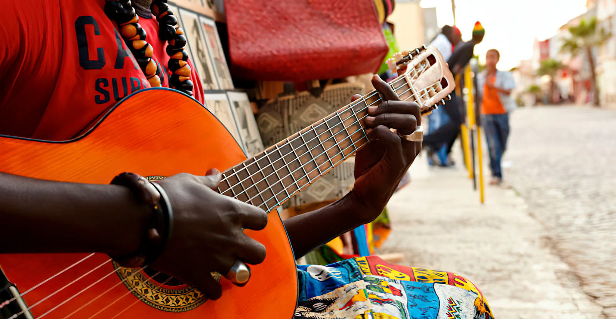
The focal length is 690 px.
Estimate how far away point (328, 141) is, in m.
0.968
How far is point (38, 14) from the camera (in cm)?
77.6
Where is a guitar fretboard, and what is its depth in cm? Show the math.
Location: (306, 153)
Opposite edges: (229, 196), (437, 83)
Apparent span = √((437 - 229)² + (196 - 83)²) = 237 px
True span ≈ 31.8 cm
Depth = focal length × true span / apparent span = 690 × 31.8 / 237 = 92.6 cm
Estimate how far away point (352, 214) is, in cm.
103.4
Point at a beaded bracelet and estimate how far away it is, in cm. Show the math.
Location: (155, 221)
Opposite edges: (144, 177), (149, 263)
Apparent span = √((149 - 144)² + (263 - 177)²) = 86 px
True span ≈ 9.1 cm
Depth = focal length × true span / apparent span = 690 × 9.1 / 86 = 73.0 cm
